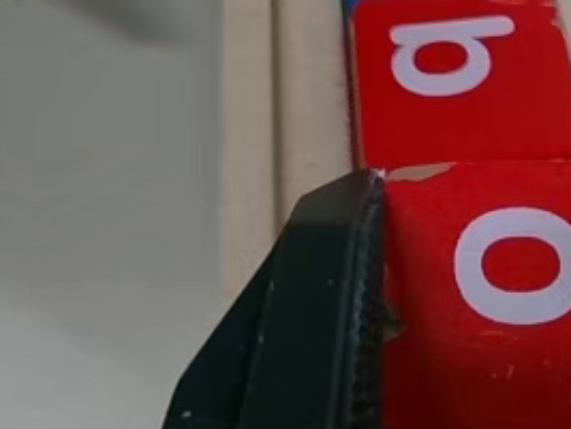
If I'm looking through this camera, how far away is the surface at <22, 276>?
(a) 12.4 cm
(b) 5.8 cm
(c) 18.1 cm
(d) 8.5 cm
(a) 12.4 cm
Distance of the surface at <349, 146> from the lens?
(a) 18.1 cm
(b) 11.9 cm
(b) 11.9 cm
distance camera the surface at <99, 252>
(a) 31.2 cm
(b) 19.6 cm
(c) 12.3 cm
(c) 12.3 cm
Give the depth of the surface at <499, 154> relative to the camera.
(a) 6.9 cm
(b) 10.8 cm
(b) 10.8 cm
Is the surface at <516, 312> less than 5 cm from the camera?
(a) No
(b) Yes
(a) No
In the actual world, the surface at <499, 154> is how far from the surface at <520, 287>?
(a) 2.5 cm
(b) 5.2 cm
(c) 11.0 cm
(a) 2.5 cm
